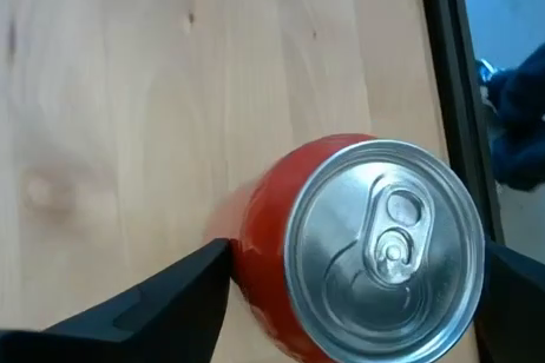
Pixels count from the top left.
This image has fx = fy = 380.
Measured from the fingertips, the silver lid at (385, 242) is 3 cm away.
